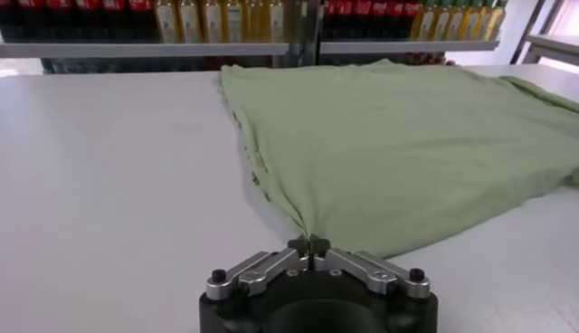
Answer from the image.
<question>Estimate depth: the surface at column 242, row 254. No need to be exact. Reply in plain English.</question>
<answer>Estimated at 24 cm.</answer>
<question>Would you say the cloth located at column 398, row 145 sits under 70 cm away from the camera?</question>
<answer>Yep.</answer>
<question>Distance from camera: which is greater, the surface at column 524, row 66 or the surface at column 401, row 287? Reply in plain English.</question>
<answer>My answer is the surface at column 524, row 66.</answer>
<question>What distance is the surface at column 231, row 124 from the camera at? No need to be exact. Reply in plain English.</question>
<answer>It's roughly 40 cm from the lens.</answer>
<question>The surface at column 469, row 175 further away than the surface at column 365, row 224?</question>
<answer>Yep.</answer>
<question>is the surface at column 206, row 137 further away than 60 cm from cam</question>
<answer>Nope.</answer>
